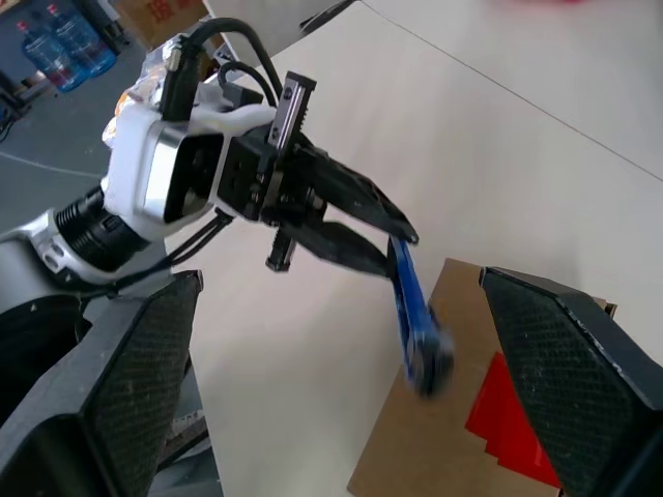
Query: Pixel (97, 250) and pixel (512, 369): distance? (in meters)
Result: Roughly 0.253 metres
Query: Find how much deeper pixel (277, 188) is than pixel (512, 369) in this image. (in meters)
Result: Roughly 0.120 metres
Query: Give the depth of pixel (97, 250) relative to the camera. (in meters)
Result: Roughly 0.260 metres
